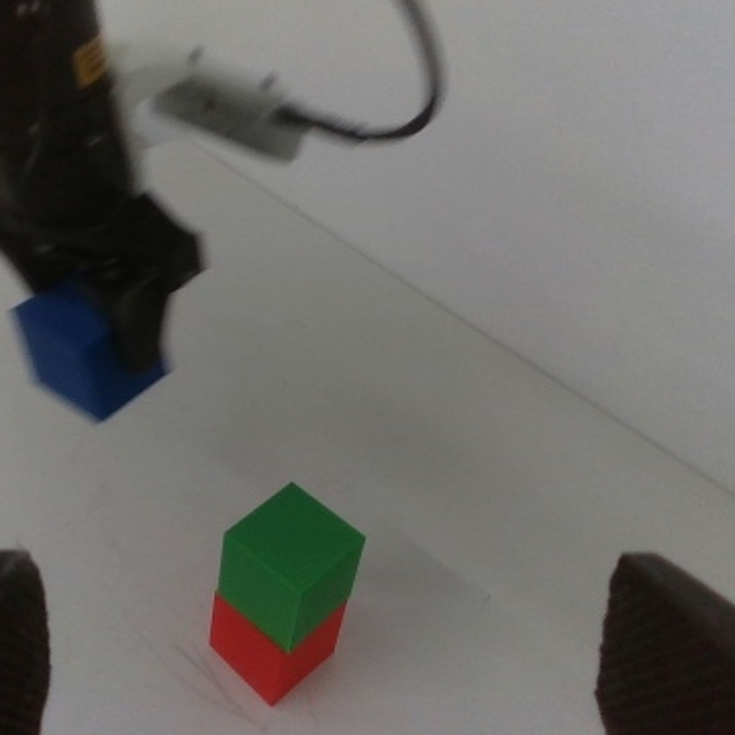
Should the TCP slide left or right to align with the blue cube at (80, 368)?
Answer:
left
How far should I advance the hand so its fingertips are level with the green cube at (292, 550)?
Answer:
28.5 centimetres
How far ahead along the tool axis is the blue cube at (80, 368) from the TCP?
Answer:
27.6 centimetres
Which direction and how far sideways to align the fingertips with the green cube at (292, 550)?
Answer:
left: 0.3 centimetres
